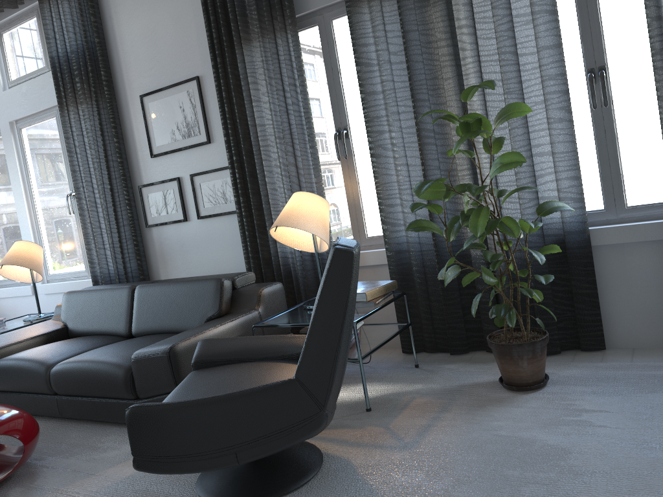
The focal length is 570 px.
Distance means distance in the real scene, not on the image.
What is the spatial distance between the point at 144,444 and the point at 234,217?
7.66ft

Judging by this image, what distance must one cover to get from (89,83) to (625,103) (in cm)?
368

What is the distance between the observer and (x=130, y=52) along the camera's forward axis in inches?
167

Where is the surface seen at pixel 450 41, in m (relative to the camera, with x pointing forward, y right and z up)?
(2.94, 0.61, 0.94)

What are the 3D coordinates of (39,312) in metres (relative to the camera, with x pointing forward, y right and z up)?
(4.39, -2.23, -0.66)

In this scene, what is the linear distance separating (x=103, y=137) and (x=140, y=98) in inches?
17.4

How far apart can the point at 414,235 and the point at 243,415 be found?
5.54ft

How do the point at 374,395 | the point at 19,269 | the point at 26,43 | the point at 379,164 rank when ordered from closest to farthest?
the point at 374,395 < the point at 379,164 < the point at 19,269 < the point at 26,43

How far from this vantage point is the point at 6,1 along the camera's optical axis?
464cm

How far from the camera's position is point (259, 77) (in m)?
3.55

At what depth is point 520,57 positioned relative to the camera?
282 centimetres

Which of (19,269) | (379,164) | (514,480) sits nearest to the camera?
(514,480)

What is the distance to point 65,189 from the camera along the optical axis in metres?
4.93

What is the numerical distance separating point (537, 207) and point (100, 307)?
2.72 m

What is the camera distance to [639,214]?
2.74 meters

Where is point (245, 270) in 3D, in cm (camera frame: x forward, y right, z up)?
(396, -59, -31)

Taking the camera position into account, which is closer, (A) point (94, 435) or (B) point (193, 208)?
(A) point (94, 435)

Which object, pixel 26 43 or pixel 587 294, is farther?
pixel 26 43

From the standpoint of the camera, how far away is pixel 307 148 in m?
3.49

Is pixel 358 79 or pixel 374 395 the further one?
pixel 358 79

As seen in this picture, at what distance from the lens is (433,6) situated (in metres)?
2.97

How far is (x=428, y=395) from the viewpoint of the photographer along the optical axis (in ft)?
8.63

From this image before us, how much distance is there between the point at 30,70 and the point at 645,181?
4.78 m
